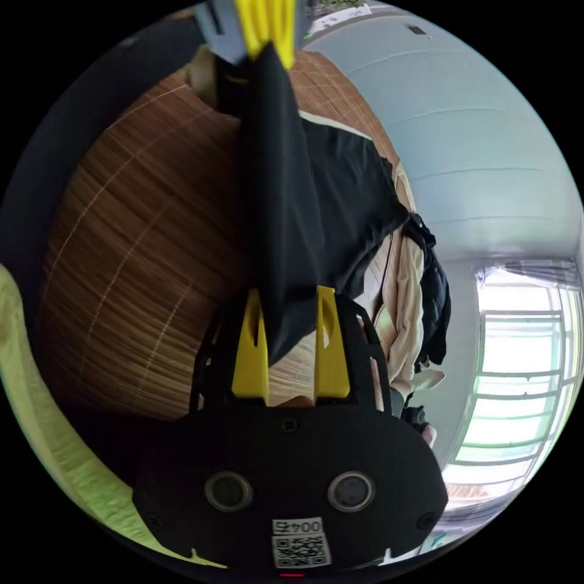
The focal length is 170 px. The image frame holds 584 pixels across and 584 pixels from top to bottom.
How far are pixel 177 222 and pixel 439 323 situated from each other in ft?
3.558

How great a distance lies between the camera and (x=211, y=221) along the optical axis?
155 millimetres

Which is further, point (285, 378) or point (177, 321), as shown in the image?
point (285, 378)

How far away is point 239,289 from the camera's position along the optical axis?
0.180 m

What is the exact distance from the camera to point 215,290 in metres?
0.164

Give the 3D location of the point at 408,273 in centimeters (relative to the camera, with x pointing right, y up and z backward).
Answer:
(42.1, 8.9, -53.7)

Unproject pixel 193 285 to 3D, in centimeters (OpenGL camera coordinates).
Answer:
(-9.8, 1.3, -14.9)

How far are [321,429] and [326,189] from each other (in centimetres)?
31.0

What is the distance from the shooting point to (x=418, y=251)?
571 millimetres

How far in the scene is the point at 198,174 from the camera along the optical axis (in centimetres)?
13.8

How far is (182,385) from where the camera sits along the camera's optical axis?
140 millimetres

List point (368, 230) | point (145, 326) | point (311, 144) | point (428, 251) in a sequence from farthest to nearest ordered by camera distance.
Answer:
point (428, 251), point (368, 230), point (311, 144), point (145, 326)

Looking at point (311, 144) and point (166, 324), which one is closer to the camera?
point (166, 324)

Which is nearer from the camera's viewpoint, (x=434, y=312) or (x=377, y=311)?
(x=377, y=311)

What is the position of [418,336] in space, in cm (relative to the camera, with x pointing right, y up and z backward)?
(45.3, -14.0, -50.7)

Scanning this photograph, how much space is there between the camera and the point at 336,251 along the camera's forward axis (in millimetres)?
285

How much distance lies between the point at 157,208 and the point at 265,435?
0.629ft

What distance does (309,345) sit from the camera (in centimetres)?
25.3

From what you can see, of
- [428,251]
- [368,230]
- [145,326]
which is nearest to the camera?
[145,326]

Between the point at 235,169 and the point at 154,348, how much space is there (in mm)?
215

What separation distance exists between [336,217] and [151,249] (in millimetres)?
278

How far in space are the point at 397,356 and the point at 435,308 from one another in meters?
0.408

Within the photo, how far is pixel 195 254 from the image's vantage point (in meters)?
0.148
